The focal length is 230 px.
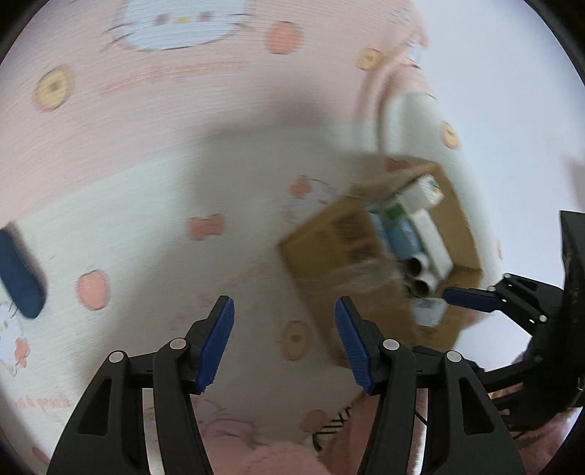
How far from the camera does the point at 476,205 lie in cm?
32.4

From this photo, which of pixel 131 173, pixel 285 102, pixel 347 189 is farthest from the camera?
pixel 347 189

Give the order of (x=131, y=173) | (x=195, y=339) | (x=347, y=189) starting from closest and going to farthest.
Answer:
(x=195, y=339) → (x=131, y=173) → (x=347, y=189)

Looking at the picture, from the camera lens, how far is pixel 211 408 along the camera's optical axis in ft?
0.813

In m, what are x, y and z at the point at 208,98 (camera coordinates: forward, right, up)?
(0.281, -0.127, 0.224)

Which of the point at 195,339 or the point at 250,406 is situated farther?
the point at 250,406

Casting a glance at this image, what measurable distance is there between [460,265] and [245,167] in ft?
1.500

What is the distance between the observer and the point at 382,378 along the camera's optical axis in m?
0.063

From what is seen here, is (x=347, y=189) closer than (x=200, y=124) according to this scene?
No

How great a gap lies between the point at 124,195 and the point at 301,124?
34.6 cm

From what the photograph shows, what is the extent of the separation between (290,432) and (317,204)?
1.382ft

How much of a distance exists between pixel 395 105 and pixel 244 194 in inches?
14.03

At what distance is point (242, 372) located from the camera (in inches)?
11.20

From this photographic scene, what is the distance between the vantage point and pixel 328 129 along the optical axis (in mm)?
434

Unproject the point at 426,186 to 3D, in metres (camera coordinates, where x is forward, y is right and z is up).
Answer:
(0.316, 0.225, 0.093)

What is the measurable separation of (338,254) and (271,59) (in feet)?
1.062

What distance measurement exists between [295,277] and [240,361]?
15.2cm

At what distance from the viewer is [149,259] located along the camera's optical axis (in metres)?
0.266

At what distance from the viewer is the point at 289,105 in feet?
1.191

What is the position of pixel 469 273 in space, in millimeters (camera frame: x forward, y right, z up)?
(345, 359, -63)

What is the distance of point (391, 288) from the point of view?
0.200 meters

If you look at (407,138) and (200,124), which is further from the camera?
(407,138)

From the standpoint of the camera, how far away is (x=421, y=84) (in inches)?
12.50
